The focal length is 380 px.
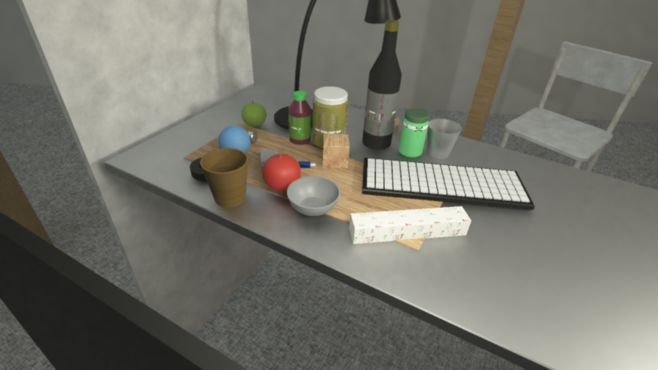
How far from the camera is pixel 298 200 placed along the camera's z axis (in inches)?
30.42

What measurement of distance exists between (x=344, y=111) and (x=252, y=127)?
281mm

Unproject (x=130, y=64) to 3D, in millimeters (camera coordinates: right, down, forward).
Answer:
(-477, -288, 905)

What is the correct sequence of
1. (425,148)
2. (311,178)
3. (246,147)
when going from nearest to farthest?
1. (311,178)
2. (246,147)
3. (425,148)

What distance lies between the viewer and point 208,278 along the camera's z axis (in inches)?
58.08

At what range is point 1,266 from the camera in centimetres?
57.8

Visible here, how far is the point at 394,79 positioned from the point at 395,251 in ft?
1.319

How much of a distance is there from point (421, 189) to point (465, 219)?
130 mm

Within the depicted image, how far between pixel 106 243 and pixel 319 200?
1581 millimetres

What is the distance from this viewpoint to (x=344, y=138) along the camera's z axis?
88.3 centimetres

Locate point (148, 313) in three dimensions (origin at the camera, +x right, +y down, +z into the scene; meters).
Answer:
(-0.182, 0.130, 0.381)

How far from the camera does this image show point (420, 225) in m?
0.689

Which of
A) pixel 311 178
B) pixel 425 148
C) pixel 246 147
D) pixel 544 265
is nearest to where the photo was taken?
pixel 544 265

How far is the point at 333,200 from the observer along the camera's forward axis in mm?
764

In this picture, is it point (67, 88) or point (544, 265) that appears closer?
point (544, 265)

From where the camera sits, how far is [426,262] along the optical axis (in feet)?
2.182

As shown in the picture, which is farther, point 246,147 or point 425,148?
point 425,148

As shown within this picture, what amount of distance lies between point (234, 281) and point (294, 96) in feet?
3.415

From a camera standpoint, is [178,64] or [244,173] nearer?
[244,173]

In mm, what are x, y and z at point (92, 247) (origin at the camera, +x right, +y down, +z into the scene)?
(-1171, 310, 1865)

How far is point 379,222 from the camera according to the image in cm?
68.7

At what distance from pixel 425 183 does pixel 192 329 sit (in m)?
1.160

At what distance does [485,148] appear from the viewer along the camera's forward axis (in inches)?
39.02
